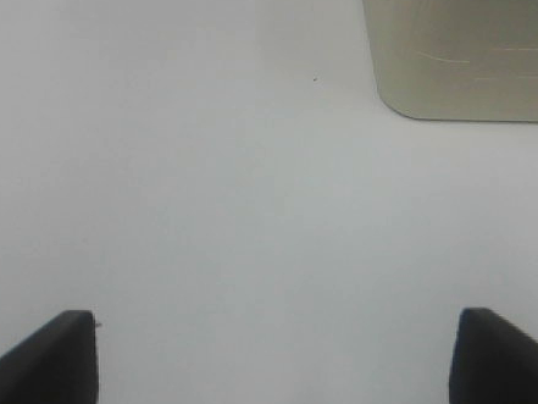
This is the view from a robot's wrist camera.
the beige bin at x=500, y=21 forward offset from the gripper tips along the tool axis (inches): 10.5
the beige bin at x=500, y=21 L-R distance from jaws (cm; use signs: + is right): 13.7
